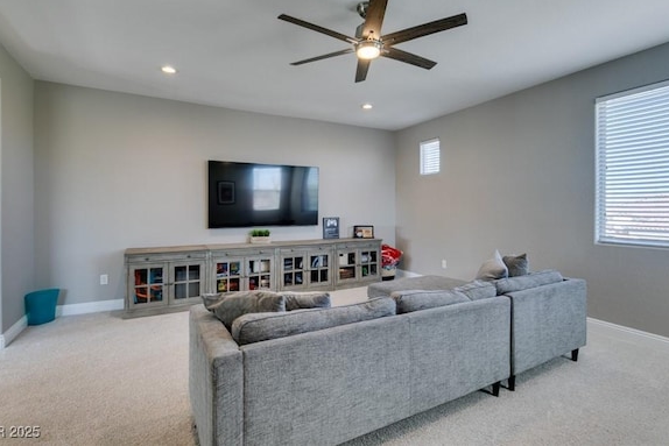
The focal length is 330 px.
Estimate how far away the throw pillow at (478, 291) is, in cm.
233.8
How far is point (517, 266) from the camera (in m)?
2.836
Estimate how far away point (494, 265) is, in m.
2.699
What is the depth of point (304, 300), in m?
1.848
